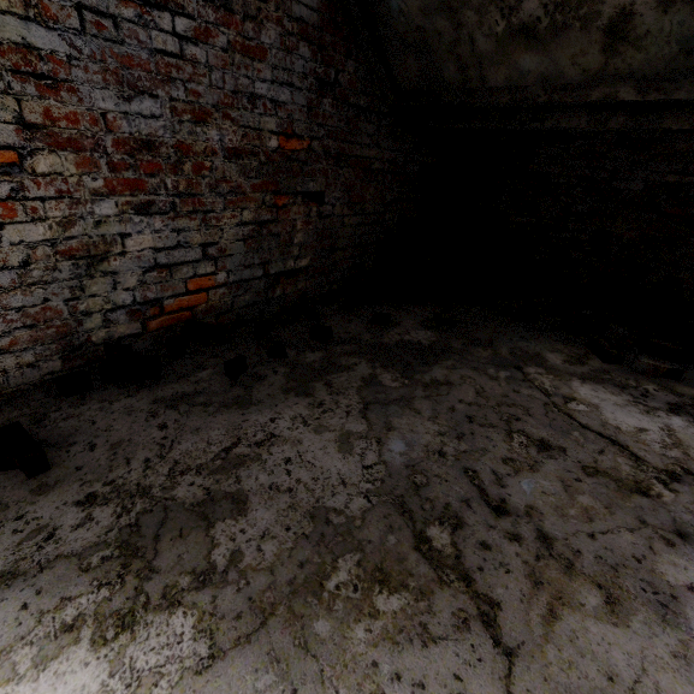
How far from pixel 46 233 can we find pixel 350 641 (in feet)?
6.80

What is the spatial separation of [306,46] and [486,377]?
2.48 meters

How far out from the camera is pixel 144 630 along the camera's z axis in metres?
1.01

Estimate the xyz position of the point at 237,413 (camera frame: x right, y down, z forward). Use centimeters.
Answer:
(-52, 32, 188)

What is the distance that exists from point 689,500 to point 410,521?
45.8 inches

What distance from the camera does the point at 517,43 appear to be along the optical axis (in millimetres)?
2506

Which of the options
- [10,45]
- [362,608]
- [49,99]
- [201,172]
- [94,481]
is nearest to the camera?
[362,608]

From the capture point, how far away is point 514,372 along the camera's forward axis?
2419 millimetres

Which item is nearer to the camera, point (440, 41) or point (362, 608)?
point (362, 608)

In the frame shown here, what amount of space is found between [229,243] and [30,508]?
5.89 ft

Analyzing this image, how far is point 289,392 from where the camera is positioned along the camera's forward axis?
2.07m

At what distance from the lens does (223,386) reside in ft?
6.86

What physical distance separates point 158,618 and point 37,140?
1.93m

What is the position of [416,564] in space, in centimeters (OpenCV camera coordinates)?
(22, 69, 120)

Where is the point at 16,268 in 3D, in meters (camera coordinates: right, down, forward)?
(-1.48, -0.35, 1.79)

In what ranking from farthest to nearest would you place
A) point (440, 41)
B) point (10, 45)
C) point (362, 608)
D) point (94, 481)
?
point (440, 41) > point (10, 45) > point (94, 481) > point (362, 608)

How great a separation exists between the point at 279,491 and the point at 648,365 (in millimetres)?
2485

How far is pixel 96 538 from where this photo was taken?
4.08ft

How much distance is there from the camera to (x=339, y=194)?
331 cm

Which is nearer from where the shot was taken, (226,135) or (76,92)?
(76,92)

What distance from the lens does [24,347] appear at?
1.90 m

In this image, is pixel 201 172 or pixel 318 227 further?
pixel 318 227

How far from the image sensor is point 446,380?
2.27m
